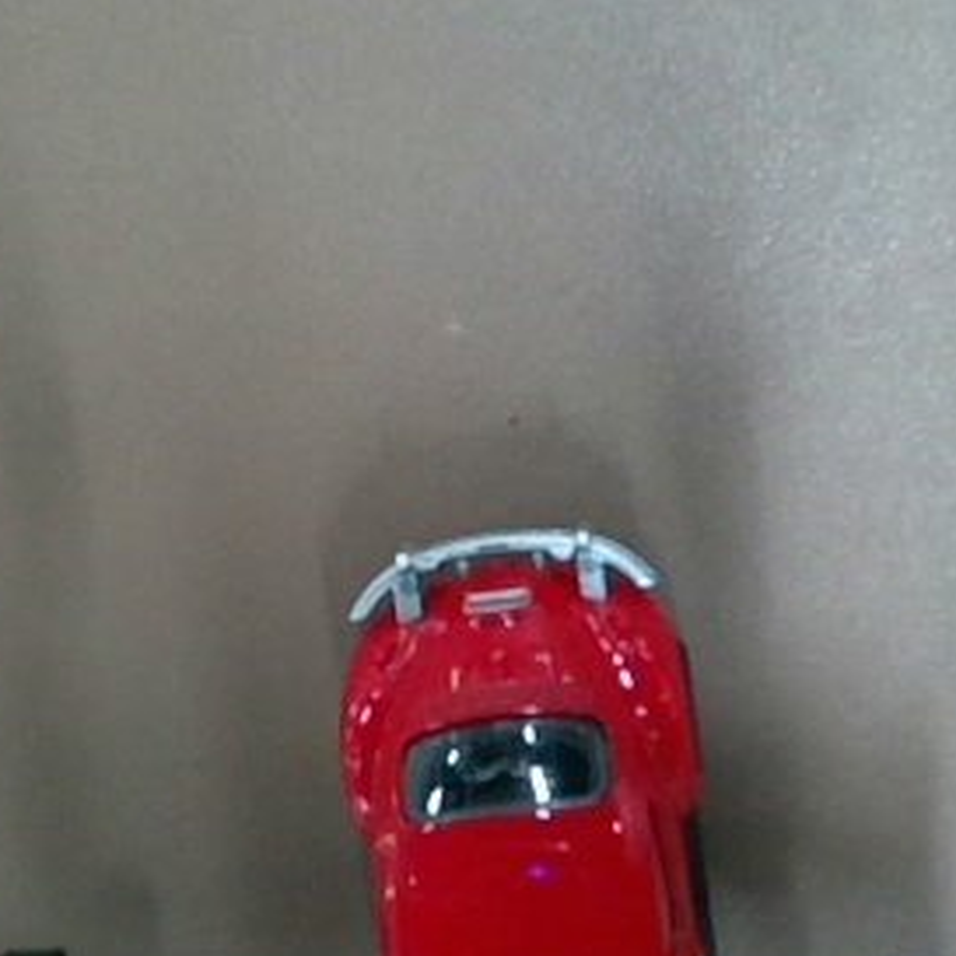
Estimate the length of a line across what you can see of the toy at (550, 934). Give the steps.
True size ≈ 3.6 cm
Edges: (384, 953), (708, 917)
Size in the image = √((708 - 384)² + (953 - 917)²) = 326 px
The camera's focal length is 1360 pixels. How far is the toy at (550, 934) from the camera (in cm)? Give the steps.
Distance = focal length · true size / size in the image = 1360 · 3.6 / 326 = 15.0 cm
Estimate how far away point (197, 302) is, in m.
0.180
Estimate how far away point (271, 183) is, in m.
0.178
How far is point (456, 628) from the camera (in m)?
0.156
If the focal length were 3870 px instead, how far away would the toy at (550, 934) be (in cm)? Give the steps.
Distance = focal length · true size / size in the image = 3870 · 3.6 / 326 = 42.7 cm
